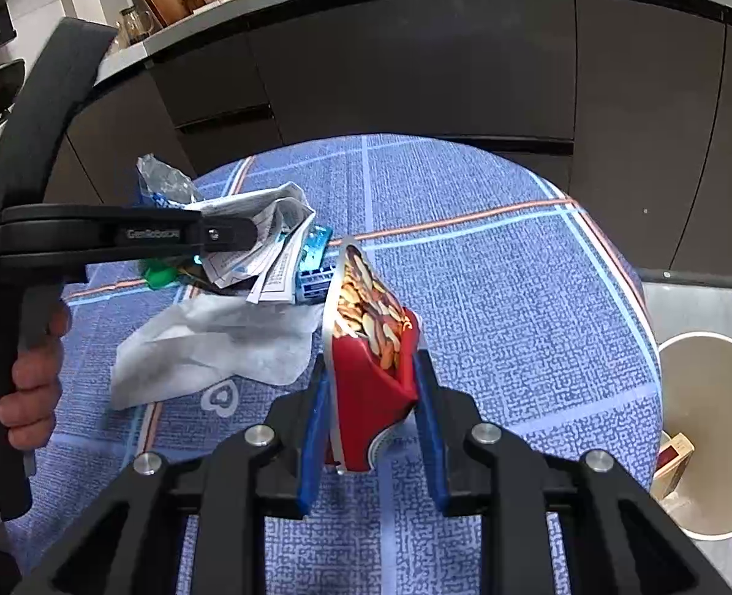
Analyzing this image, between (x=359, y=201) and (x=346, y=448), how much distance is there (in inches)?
9.71

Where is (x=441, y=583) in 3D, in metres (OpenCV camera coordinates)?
(0.030, 0.121, 0.123)

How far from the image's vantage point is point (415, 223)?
0.286 meters

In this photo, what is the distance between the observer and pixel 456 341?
209mm

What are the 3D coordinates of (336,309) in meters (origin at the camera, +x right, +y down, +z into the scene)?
(-0.009, 0.004, 0.114)

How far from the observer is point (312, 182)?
1.209 ft

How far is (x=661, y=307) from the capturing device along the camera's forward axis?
2.551 feet

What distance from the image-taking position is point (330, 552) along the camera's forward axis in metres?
0.144

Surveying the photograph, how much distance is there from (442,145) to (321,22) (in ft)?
1.599

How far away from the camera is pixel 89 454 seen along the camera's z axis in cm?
19.5

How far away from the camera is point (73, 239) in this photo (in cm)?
9.3

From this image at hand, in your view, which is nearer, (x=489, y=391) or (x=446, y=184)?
(x=489, y=391)

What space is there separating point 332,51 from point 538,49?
413 millimetres

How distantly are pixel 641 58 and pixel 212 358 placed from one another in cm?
80.3

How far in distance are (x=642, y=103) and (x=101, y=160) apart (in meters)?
1.216

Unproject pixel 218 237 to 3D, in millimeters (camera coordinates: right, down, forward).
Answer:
(-77, -30, 185)

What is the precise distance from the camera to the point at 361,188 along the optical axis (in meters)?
0.341

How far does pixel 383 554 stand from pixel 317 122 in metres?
0.845

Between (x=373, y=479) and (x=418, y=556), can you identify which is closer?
(x=418, y=556)

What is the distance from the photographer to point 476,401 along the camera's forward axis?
0.181 m

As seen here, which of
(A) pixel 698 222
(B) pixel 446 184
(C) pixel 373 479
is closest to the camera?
(C) pixel 373 479

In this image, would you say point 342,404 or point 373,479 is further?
point 373,479

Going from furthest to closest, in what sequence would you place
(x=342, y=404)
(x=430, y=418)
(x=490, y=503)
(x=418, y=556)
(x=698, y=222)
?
(x=698, y=222), (x=418, y=556), (x=342, y=404), (x=430, y=418), (x=490, y=503)
